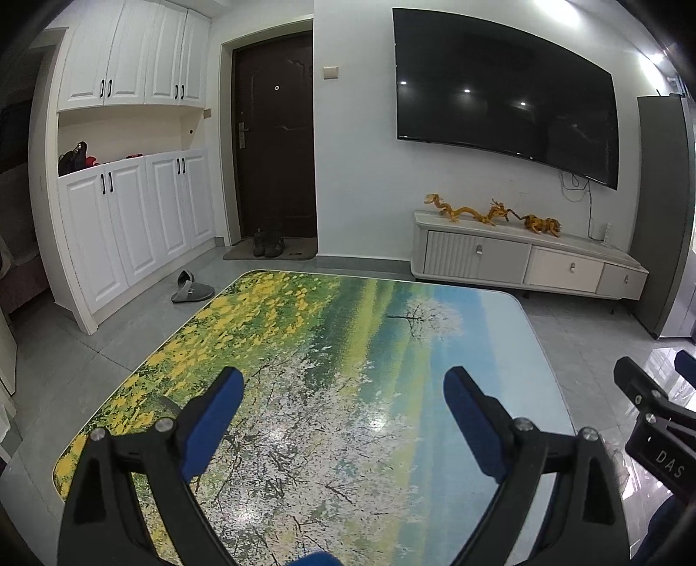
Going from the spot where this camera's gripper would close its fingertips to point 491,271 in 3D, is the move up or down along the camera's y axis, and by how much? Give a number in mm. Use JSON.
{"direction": "up", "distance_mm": 147}

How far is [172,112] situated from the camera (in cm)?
146.6

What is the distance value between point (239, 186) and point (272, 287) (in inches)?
84.80

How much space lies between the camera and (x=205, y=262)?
76.80 inches

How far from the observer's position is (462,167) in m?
1.27

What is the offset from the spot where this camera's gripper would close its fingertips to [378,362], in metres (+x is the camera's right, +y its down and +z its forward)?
(0.043, 0.052, 0.195)

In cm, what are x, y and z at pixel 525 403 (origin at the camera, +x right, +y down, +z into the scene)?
(21.2, 12.9, 24.2)

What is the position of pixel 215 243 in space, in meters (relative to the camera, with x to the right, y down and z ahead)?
(-1.204, -0.473, 2.275)

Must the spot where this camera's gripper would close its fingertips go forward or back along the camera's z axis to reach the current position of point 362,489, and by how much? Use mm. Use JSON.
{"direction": "forward", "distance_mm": 51}

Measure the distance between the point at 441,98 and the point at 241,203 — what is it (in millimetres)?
1952

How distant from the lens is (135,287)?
140.5cm

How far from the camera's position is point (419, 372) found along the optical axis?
1.011 ft

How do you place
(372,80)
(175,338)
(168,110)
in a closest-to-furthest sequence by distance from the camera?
(175,338), (372,80), (168,110)

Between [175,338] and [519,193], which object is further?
[519,193]

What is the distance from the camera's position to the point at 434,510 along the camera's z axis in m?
0.16

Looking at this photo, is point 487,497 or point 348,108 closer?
point 487,497

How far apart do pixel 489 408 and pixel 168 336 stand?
4.533ft

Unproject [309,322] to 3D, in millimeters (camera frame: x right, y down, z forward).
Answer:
(-54, 45, 407)

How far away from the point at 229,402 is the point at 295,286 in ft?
1.43

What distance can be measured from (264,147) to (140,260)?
139.0cm

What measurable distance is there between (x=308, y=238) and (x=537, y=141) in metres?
1.90

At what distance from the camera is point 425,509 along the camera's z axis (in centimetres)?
15.8

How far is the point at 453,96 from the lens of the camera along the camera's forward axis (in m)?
1.03

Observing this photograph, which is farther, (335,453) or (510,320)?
(510,320)

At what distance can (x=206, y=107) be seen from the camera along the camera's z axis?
1685 mm

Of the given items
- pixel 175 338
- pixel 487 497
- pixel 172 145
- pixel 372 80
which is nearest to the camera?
pixel 487 497

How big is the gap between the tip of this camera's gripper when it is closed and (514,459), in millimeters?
94
